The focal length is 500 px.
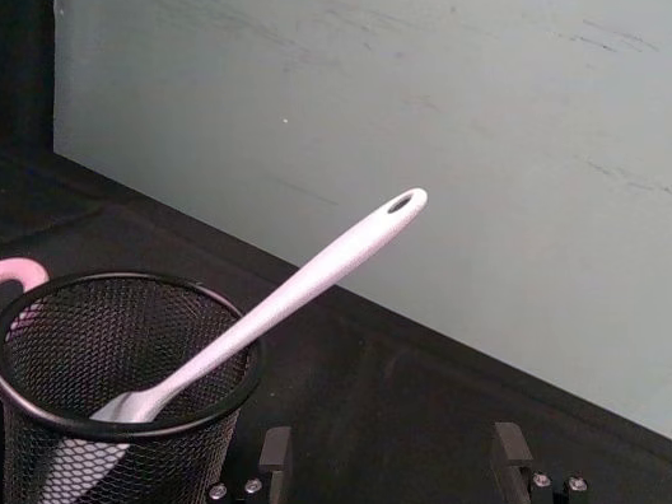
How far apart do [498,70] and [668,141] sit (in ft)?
0.73

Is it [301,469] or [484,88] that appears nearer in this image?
[301,469]

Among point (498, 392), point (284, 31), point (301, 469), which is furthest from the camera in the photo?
point (284, 31)

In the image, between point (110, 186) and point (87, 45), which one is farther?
point (87, 45)

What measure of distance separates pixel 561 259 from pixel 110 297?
24.12 inches

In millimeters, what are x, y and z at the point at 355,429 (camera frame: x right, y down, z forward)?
(13, 113, 318)

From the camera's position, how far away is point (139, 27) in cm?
77.1

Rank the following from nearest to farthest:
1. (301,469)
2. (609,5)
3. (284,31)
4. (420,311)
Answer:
(301,469) < (609,5) < (284,31) < (420,311)

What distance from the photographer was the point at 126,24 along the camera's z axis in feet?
2.55

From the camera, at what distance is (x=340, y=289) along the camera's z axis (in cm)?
44.0

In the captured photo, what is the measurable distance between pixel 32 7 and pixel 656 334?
1019 millimetres

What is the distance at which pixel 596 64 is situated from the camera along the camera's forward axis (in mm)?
579

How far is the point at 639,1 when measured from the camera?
0.54m

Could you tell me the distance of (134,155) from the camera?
2.814 feet

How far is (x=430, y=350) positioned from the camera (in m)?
0.40

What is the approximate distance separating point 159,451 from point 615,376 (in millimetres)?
728

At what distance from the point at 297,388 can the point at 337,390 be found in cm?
2.8

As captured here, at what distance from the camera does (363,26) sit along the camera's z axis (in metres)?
0.66

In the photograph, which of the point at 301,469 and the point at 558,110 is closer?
the point at 301,469

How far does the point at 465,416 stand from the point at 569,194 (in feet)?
1.34

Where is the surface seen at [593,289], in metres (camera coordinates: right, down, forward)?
(0.357, 0.052, 0.675)

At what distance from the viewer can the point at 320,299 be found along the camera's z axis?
0.42 m

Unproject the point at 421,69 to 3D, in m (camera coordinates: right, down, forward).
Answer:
(0.112, -0.238, 0.650)
